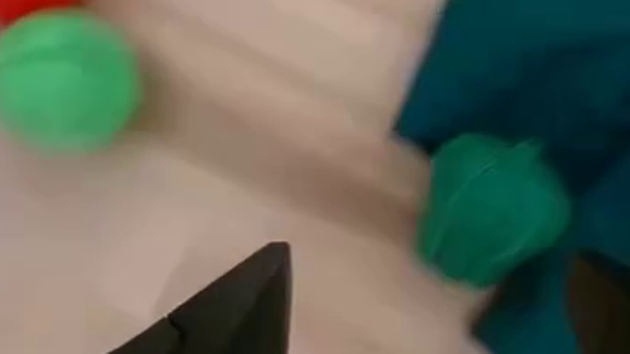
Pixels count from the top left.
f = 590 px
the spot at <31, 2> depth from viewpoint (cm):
22.1
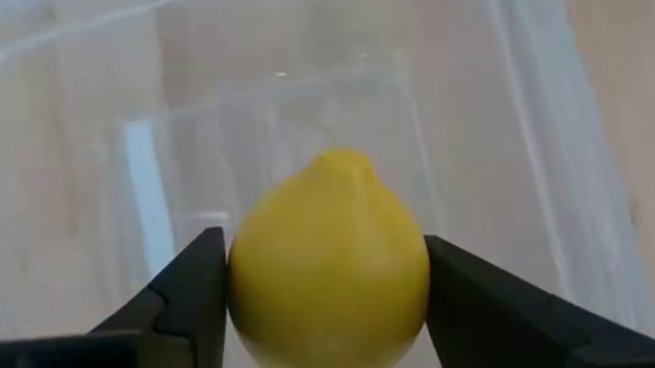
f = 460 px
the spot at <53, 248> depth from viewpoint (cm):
18.0
